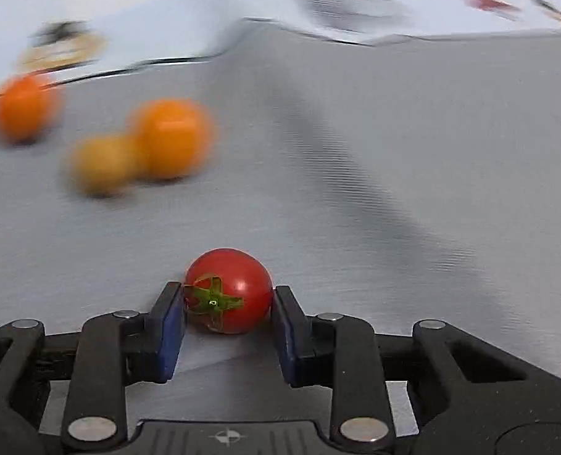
pixel <192, 69> distance from viewpoint = 280mm.
distance from camera to pixel <205, 182> = 211mm.
pixel <469, 128> or pixel <386, 325> farther away = Pixel <469, 128>.
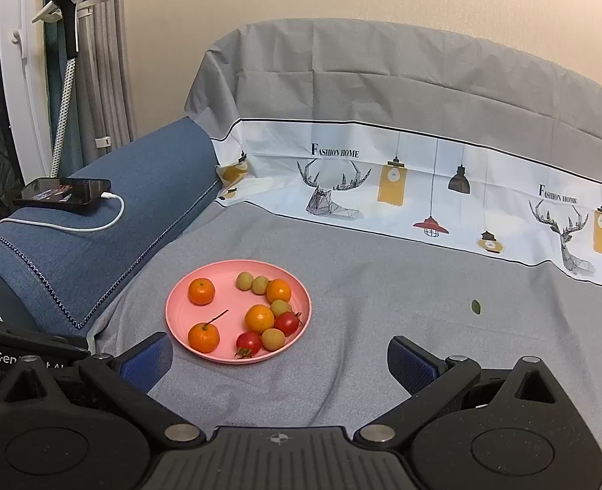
pixel <331, 51> distance from viewpoint = 700mm.
distance from camera to pixel <416, 157> = 746mm.
pixel <469, 450> or pixel <348, 179> farther away = Pixel <348, 179>.
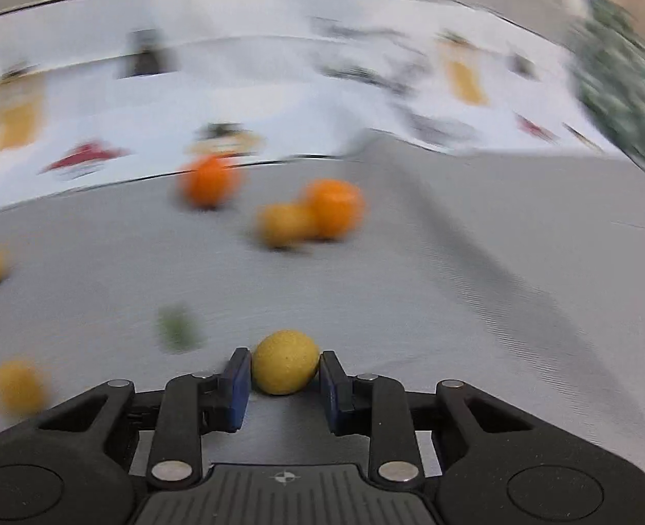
pixel <157, 114> distance from viewpoint = 368mm.
distance from camera to pixel <280, 273> = 219mm.
pixel <395, 56> or pixel <442, 425> farther away = Pixel <395, 56>.
